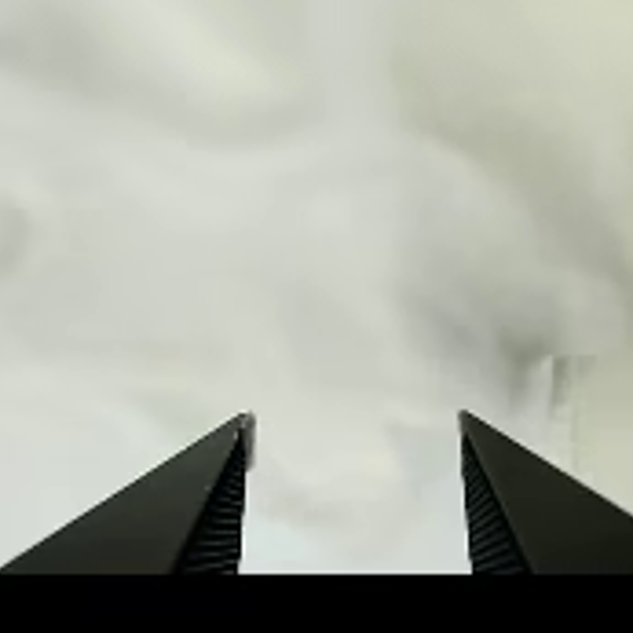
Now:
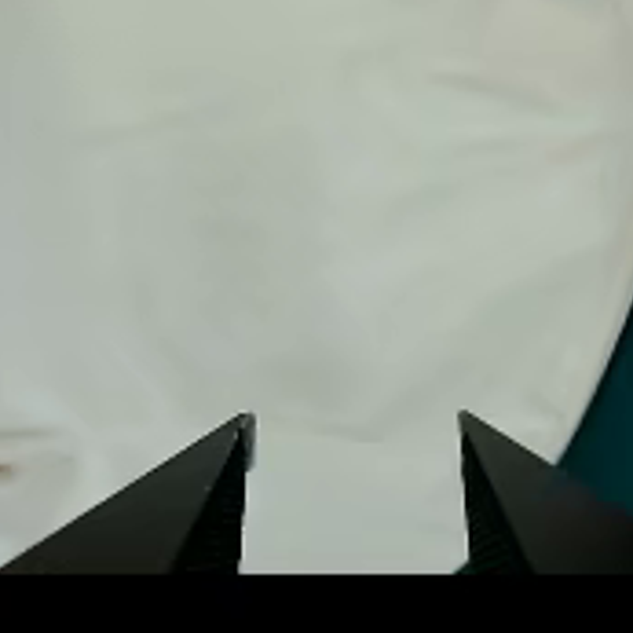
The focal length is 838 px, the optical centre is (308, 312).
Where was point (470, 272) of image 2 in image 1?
out of view
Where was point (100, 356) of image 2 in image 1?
out of view
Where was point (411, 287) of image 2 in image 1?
out of view
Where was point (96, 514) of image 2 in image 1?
on the gripper
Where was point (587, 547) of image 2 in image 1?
on the gripper
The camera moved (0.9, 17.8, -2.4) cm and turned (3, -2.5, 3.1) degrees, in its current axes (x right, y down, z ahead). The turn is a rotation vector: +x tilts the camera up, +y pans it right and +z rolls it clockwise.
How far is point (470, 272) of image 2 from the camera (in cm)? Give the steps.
Same point in image 1: out of view, so can't triangulate
Depth ≈ 30.8 cm
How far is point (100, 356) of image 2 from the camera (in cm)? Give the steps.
Same point in image 1: out of view, so can't triangulate
Depth ≈ 36.5 cm
